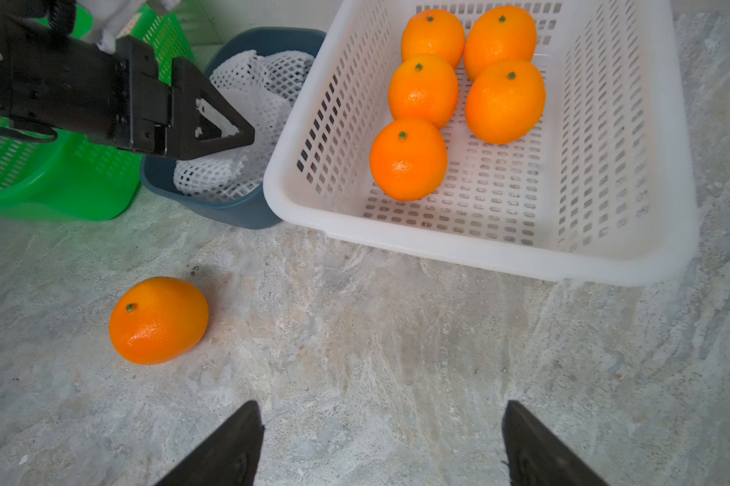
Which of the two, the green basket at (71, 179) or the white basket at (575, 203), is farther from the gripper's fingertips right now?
green basket
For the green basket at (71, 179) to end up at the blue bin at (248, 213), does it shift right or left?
right
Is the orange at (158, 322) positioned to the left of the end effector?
yes
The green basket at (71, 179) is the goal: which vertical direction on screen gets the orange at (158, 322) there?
up
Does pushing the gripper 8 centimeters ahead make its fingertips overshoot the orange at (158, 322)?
no
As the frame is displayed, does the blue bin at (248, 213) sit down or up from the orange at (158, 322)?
up
